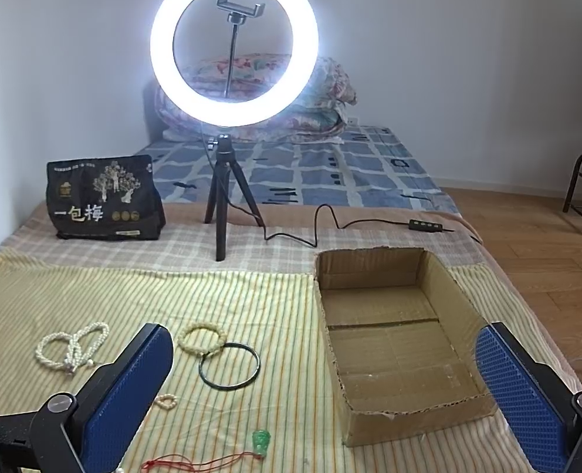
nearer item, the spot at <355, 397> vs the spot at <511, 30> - The spot at <355, 397>.
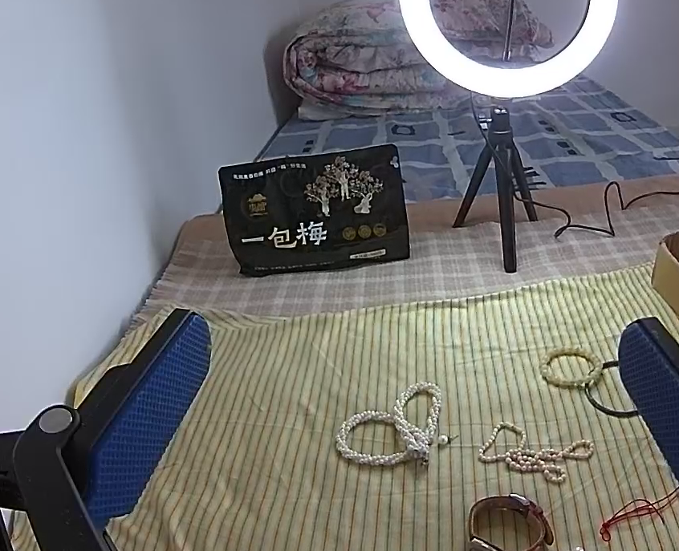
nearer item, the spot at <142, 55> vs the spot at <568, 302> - The spot at <568, 302>.
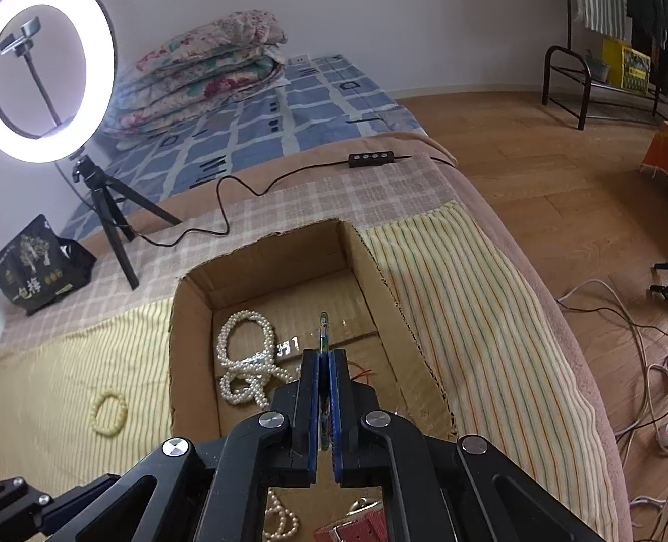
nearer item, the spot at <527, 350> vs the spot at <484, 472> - The spot at <484, 472>.
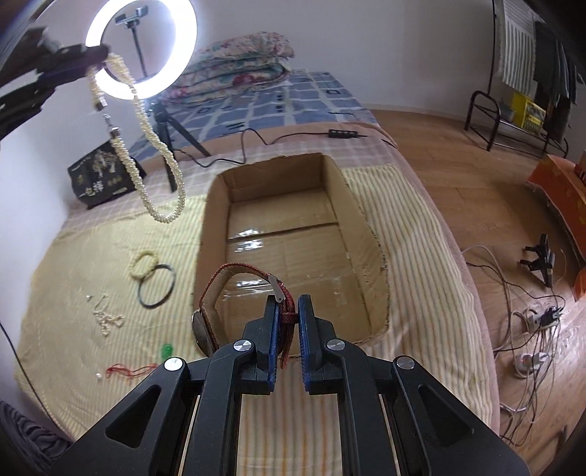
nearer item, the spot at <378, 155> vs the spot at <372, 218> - The spot at <372, 218>.
